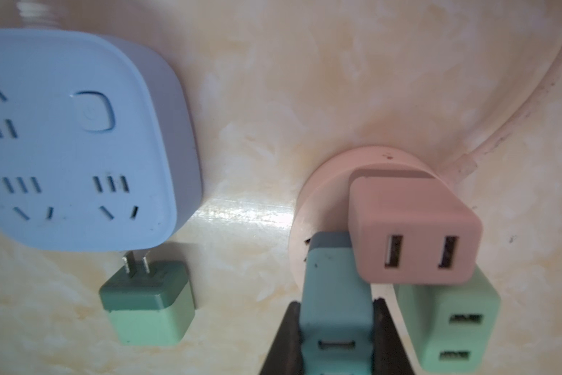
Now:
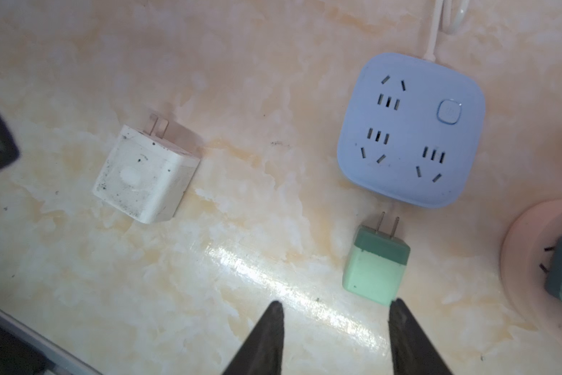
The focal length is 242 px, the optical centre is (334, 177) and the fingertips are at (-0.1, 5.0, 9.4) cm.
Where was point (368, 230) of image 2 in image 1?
[110, 290]
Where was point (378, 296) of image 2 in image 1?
[159, 341]
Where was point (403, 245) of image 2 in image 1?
[154, 289]
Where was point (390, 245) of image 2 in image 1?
[137, 297]
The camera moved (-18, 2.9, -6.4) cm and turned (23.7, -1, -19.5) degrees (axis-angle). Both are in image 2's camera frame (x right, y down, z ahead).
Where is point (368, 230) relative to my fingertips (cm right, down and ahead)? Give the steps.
In image 1: (110, 290)
Lens distortion: small
With the camera's turn undone = (110, 290) rotated by (-23.7, 1, 19.5) degrees = (13, 326)
Disparity in x = 13 - 368 = -355 px
Pixels from centre = 13 - 334 = -321 px
Depth = (focal length * move right - pixels from centre * move ahead) / disparity = (242 * (-18) - (-321) * (-6.4)) / (-355) = (-4356 - 2054.4) / (-355) = -6410.4 / (-355) = 18.1 cm
Right of the camera ~ 2.6 cm
Down from the camera ~ 3.7 cm
Offset = (right, down, depth) - fingertips = (2.6, 3.7, 18.1) - (-0.1, 5.0, 9.4) = (2.7, -1.3, 8.7) cm
Between the fingers? no
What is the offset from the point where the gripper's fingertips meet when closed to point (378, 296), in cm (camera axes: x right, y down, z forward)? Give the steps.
In image 1: (159, 341)
Lens distortion: small
With the camera's turn undone = (159, 341) rotated by (-23.7, 1, 19.5) degrees = (9, 431)
Disparity in x = 9 - 378 = -369 px
Pixels from centre = 9 - 334 = -325 px
Depth = (focal length * move right - pixels from centre * move ahead) / disparity = (242 * (-18) - (-325) * (-6.4)) / (-369) = (-4356 - 2080) / (-369) = -6436 / (-369) = 17.4 cm
Right of the camera ~ 3.2 cm
Down from the camera ~ 8.0 cm
Offset = (right, down, depth) - fingertips = (3.2, 8.0, 17.4) - (-0.1, 5.0, 9.4) = (3.3, 3.0, 8.0) cm
Between the fingers? no
